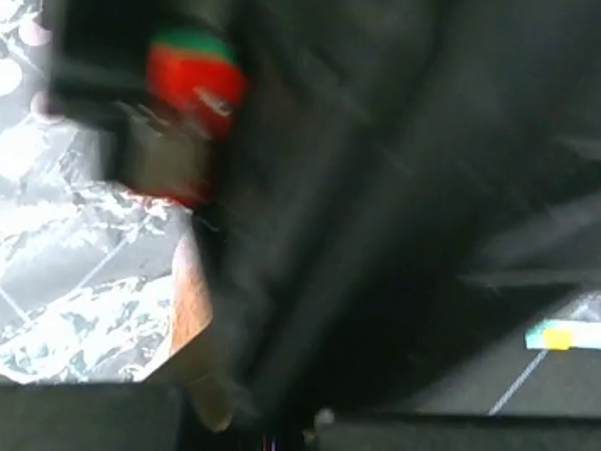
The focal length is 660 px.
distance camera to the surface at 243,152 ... 3 inches.
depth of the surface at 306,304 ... 2 inches.
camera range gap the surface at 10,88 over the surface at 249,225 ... 13 inches.
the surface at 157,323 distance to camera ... 14 inches.
